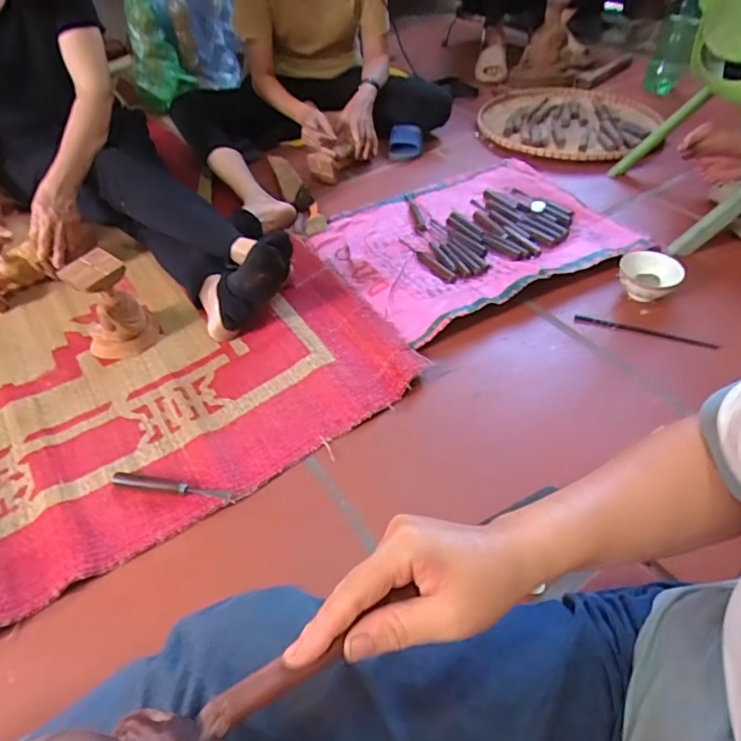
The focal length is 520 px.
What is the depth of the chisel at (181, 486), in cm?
72.6
